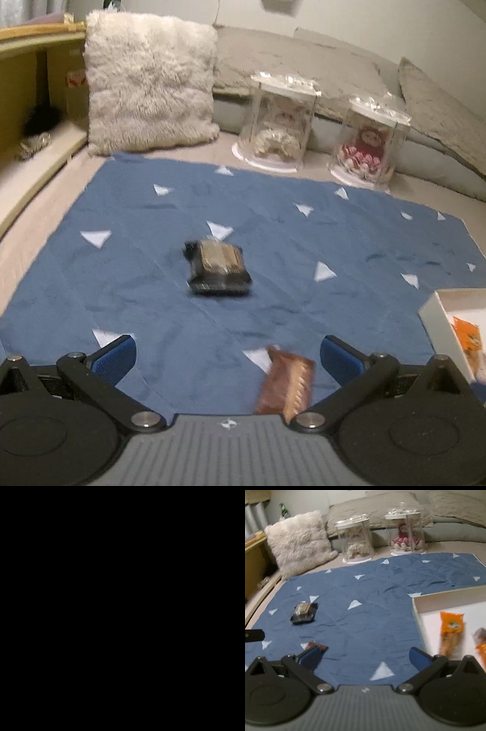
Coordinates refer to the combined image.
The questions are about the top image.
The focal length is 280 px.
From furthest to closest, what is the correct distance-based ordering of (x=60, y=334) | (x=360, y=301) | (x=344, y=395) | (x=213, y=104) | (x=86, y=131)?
1. (x=213, y=104)
2. (x=86, y=131)
3. (x=360, y=301)
4. (x=60, y=334)
5. (x=344, y=395)

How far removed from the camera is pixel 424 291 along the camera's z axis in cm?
40.7

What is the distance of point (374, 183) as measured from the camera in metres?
0.693

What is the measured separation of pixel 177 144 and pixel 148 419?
684 mm

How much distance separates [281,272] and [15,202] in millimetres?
439

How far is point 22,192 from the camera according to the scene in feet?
1.191

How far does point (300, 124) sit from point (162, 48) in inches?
14.95

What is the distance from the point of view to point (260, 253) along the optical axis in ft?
1.326

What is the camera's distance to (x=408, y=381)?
0.251 feet

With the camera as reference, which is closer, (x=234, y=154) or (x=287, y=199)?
(x=287, y=199)

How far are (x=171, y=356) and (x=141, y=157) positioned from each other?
434 millimetres

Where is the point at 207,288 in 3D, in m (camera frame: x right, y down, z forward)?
(-0.040, 0.052, 0.313)

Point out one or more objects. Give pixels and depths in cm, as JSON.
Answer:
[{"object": "brown bar", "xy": [287, 383], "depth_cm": 24.6}, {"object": "black-and-tan packet", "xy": [218, 268], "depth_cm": 31.9}]

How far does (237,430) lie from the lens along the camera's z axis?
5.3cm

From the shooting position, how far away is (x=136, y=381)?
0.216m

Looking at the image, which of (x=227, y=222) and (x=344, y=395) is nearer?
(x=344, y=395)

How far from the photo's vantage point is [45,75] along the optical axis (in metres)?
0.599

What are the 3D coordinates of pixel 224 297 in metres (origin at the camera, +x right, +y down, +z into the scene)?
(-0.021, 0.065, 0.325)
